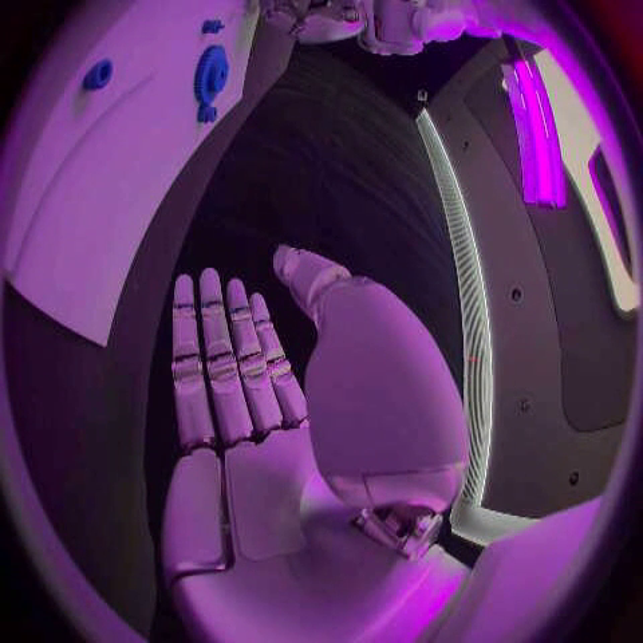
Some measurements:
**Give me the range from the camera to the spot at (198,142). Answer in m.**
I'd estimate 0.161 m.

